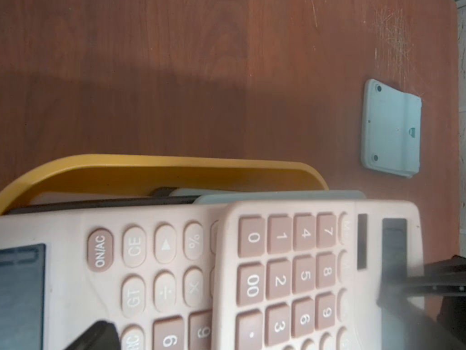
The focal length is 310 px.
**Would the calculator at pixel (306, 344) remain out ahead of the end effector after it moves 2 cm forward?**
Yes

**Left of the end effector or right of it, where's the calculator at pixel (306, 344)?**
Right

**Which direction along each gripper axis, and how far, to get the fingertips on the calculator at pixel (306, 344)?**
Right by 2.3 cm, then down by 7.7 cm, then forward by 4.5 cm

